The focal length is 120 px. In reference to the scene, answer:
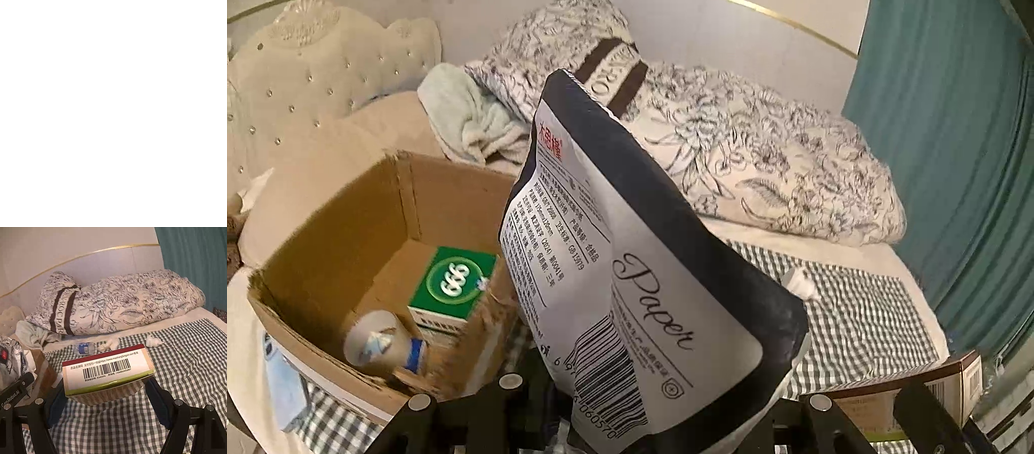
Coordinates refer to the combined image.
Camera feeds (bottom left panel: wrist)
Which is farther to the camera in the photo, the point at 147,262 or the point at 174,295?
the point at 147,262

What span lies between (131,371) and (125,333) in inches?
21.78

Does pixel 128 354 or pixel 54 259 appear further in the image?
pixel 54 259

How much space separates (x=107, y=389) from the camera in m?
0.081

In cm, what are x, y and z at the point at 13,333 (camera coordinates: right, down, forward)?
(-126.1, -10.7, 112.6)

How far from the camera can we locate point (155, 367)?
1.304 feet

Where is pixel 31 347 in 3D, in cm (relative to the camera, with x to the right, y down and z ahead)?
(-53.1, 4.3, 65.1)

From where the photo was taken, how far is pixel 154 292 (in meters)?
0.702

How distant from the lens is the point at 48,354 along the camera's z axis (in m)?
0.620

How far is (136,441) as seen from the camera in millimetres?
199

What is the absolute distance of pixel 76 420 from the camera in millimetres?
280

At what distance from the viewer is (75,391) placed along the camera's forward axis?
0.078m

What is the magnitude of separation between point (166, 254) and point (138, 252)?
0.338m

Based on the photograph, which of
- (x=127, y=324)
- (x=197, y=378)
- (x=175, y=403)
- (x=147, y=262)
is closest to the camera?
(x=175, y=403)

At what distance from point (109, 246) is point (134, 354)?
54.27 inches

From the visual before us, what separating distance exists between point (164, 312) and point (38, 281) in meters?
1.482

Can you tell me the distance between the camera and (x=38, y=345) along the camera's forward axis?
0.673m

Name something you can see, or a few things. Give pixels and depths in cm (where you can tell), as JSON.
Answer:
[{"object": "floral pillow", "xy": [119, 304], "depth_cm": 63.3}, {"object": "medicine box", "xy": [107, 370], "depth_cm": 8.6}, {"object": "teal curtain", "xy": [217, 263]}, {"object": "checked sheet", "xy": [197, 362], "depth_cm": 35.1}, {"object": "water bottle", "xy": [85, 348]}]
